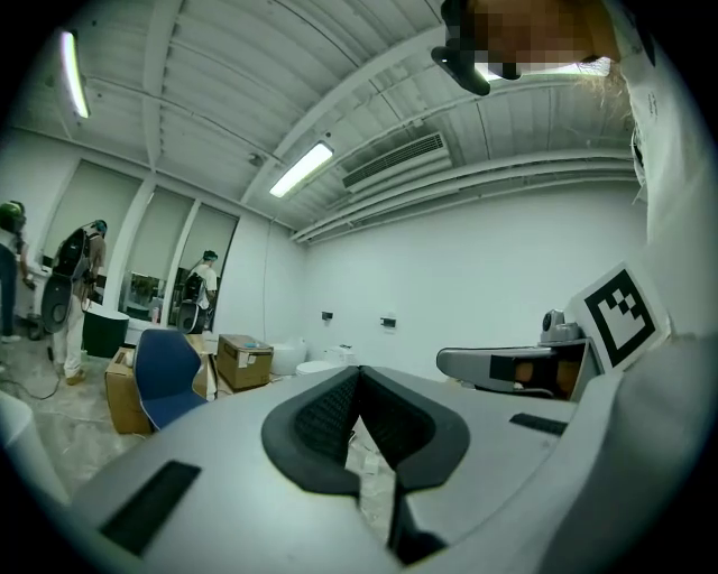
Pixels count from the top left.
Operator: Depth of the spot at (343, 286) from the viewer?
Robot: 9.0 feet
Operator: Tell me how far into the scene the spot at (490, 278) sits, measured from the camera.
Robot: 4.9 feet
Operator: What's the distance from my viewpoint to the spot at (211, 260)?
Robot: 7.0 feet
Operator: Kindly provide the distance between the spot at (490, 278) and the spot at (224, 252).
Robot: 12.7 feet
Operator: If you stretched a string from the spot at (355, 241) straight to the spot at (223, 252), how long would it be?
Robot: 7.6 feet
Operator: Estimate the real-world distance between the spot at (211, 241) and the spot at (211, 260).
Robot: 1.7 feet
